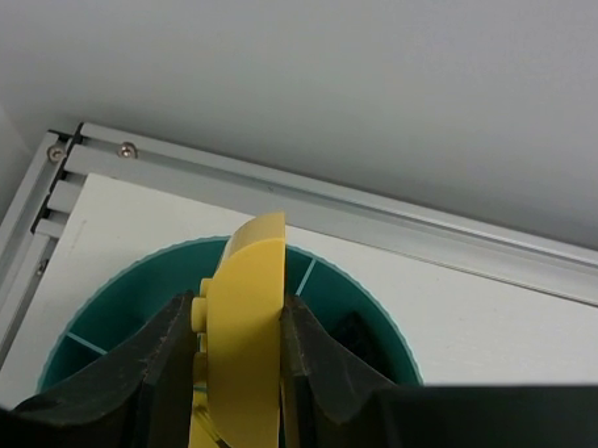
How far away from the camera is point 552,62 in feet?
0.843

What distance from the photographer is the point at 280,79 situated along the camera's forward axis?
0.304 metres

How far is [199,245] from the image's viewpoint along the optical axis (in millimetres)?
213

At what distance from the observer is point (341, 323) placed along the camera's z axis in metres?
0.238

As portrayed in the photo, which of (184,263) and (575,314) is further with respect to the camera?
(575,314)

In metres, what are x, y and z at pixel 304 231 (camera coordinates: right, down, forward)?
(0.003, 0.005, 0.328)

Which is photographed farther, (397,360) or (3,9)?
(3,9)

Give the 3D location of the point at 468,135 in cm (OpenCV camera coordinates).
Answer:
(9.9, -5.2, 31.2)

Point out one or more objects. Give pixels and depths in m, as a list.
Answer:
- divider (299, 273): 0.220 m
- teal bowl (105, 322): 0.214 m
- yellow lego (246, 283): 0.126 m

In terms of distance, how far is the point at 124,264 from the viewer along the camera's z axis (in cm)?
29.9

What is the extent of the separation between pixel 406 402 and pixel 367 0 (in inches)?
9.53

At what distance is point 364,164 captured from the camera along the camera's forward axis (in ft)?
1.168

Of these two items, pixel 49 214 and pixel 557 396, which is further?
pixel 49 214

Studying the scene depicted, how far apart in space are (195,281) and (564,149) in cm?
22.1

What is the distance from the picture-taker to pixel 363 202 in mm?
353

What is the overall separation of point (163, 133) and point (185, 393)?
0.280 m

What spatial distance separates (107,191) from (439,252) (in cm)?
21.8

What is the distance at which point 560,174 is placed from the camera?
1.065 feet
